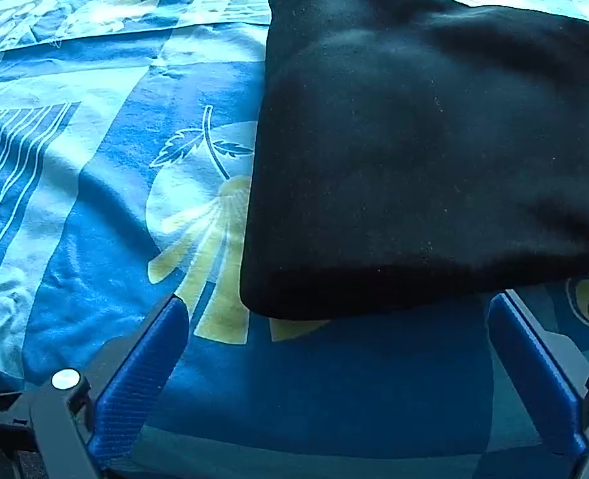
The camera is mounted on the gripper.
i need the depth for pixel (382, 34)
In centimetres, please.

The depth is 19.6cm.

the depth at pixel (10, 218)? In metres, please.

That's 0.213m.

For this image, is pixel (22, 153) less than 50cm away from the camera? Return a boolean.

True

